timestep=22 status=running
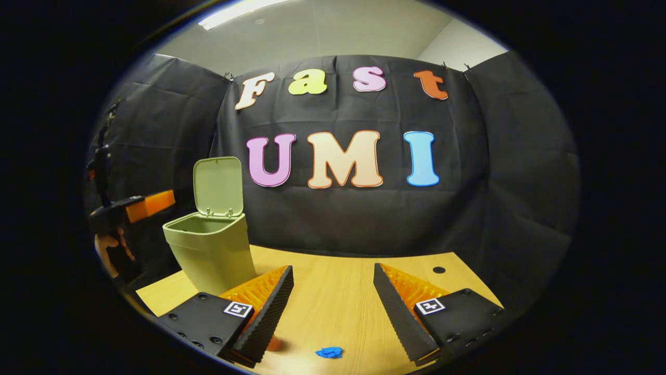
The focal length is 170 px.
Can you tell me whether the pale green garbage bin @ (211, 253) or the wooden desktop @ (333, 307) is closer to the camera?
The pale green garbage bin.

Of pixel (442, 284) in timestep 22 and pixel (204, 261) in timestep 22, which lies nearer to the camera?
Pixel (204, 261) in timestep 22.

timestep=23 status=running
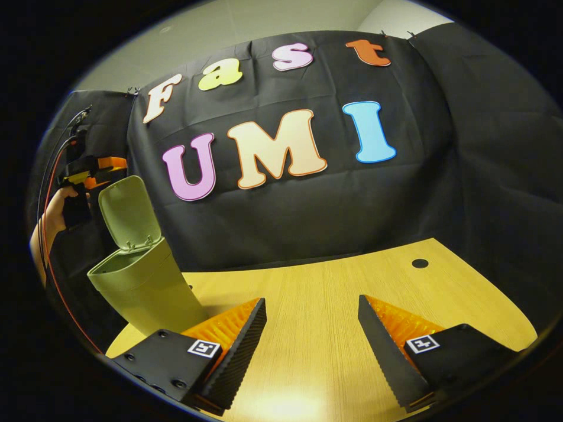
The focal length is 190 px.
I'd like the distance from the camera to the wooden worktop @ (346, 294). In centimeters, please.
Roughly 42.1 cm.

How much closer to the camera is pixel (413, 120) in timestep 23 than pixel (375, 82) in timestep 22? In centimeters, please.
12.5 cm.

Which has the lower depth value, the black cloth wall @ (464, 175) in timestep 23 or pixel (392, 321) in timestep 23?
Pixel (392, 321) in timestep 23.

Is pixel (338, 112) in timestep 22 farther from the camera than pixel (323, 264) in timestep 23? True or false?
True.

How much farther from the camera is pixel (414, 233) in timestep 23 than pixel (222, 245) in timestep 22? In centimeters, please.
34.3 cm.

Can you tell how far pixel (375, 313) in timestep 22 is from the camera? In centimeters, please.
Roughly 34.0 cm.

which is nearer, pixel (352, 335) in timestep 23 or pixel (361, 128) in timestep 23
Pixel (352, 335) in timestep 23.

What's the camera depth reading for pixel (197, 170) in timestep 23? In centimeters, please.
Roughly 76.0 cm.

